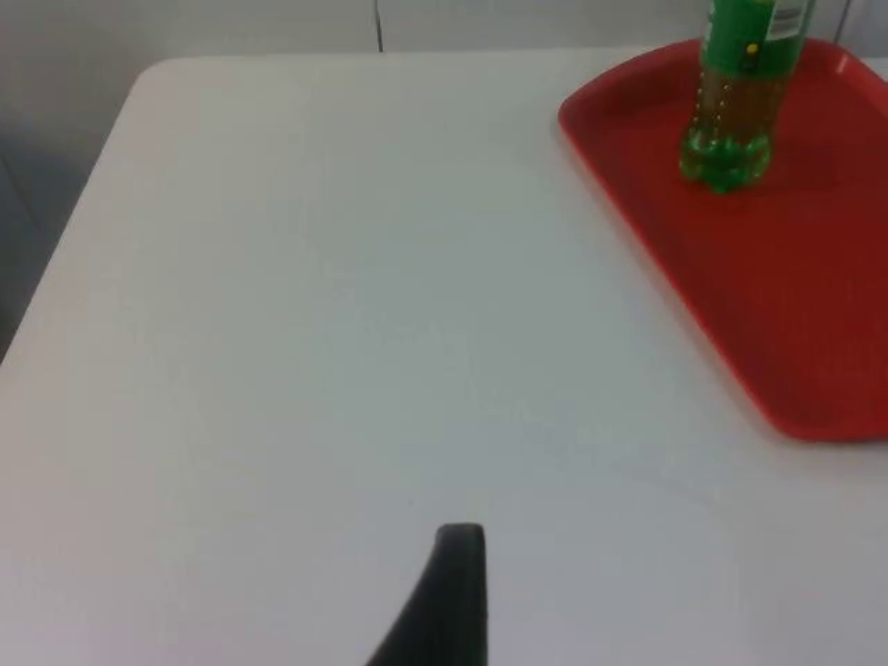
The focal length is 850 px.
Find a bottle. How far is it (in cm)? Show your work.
Position in the image: (754, 40)
Edge pixels: (699, 81), (782, 99)
Size in pixels = √((782 - 699)² + (99 - 81)²) = 85 px
Actual size ≈ 5.4 cm
Distance = focal length · actual size / size in pixels = 850 · 5.4 / 85 = 54.0 cm
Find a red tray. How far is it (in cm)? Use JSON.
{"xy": [779, 262], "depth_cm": 56.0}
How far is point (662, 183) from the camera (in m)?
0.618
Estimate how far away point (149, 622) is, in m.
0.419
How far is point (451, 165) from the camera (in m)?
0.646
